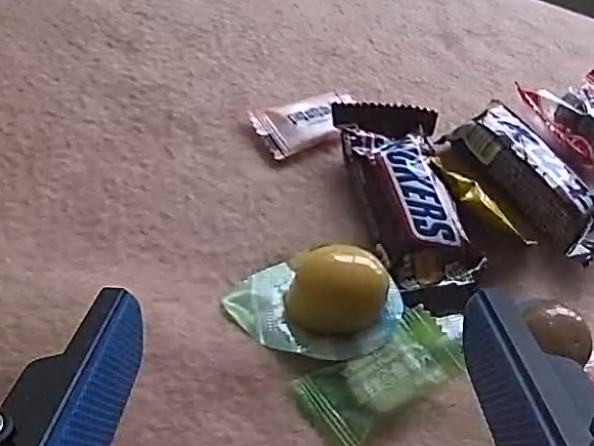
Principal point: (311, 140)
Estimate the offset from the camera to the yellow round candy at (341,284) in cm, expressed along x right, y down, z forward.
[1.1, 4.1, 17.0]
